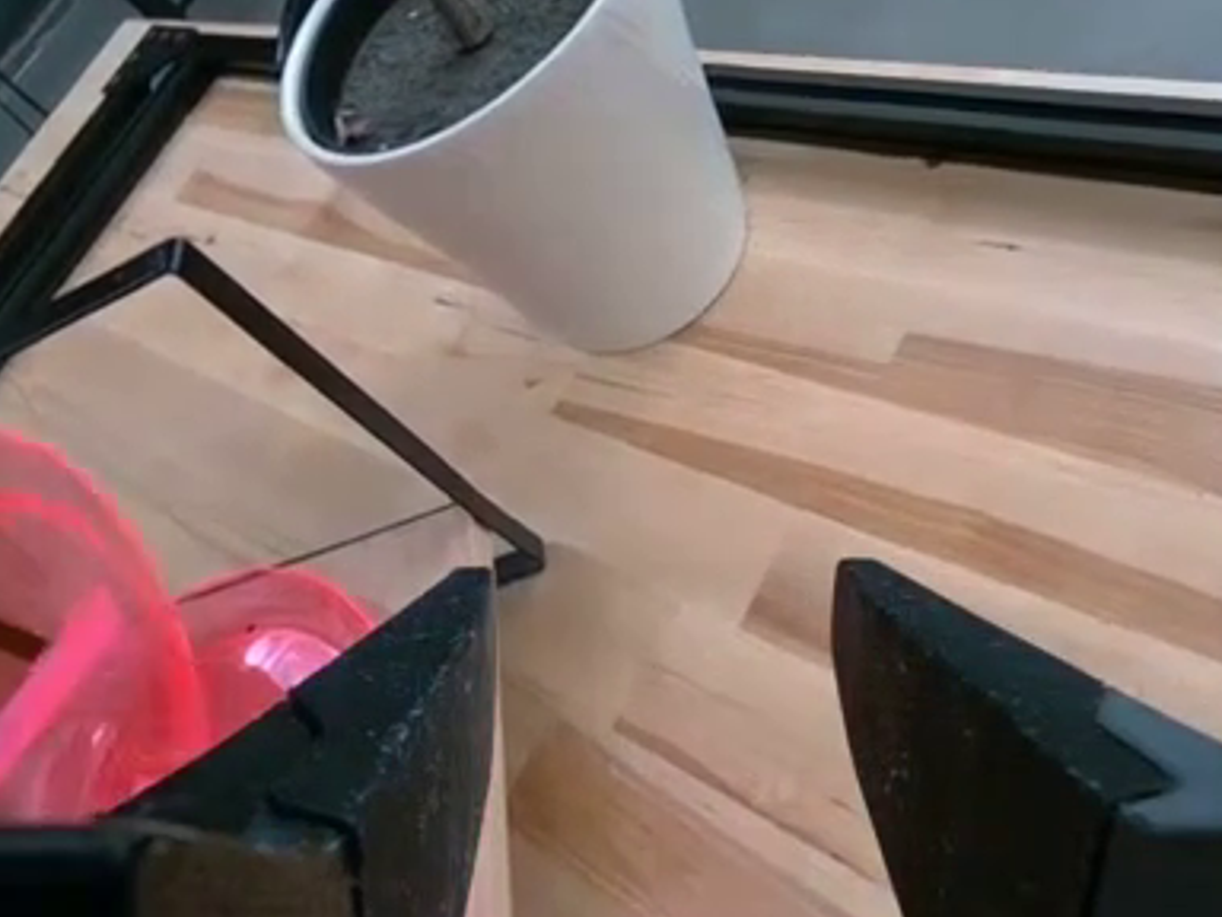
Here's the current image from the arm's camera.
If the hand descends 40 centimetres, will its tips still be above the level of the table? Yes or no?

No

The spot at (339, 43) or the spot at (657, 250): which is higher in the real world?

The spot at (339, 43)

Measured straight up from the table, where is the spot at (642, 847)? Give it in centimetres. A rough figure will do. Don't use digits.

Zero centimetres

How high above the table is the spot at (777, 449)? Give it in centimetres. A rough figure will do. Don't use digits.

Zero centimetres

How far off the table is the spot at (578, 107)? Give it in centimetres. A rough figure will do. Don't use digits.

Twelve centimetres

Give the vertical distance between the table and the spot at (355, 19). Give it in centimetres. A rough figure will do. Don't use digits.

Thirteen centimetres

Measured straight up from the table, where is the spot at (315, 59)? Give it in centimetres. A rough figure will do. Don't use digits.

Thirteen centimetres

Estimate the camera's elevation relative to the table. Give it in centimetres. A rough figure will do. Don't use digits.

Thirty centimetres

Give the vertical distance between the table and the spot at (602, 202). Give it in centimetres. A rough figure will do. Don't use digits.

Eight centimetres

